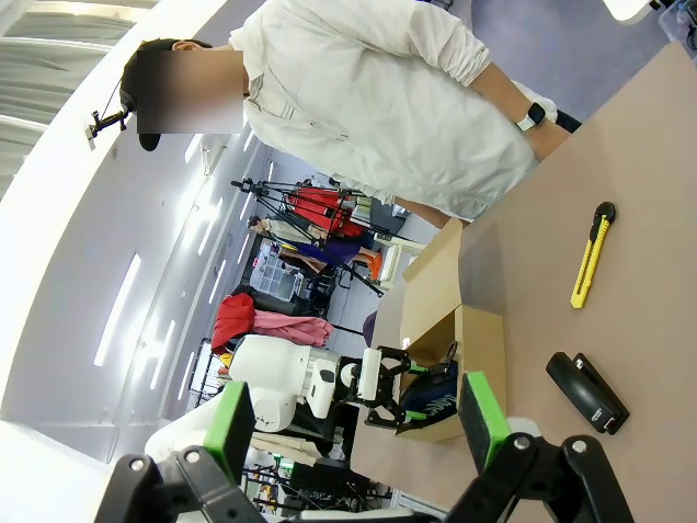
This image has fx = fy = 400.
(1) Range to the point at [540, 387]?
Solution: Around 487 millimetres.
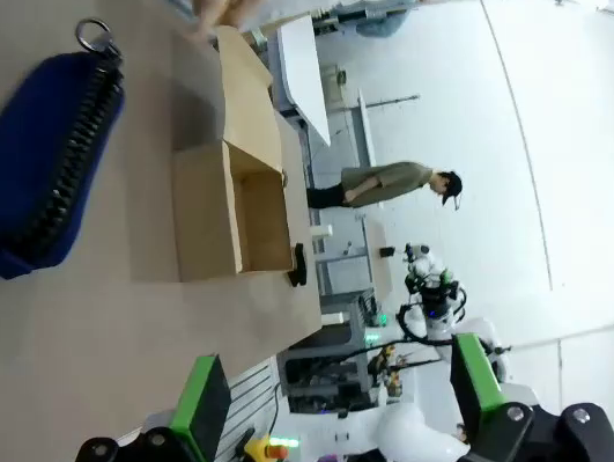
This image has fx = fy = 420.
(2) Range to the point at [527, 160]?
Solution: Around 4108 millimetres.
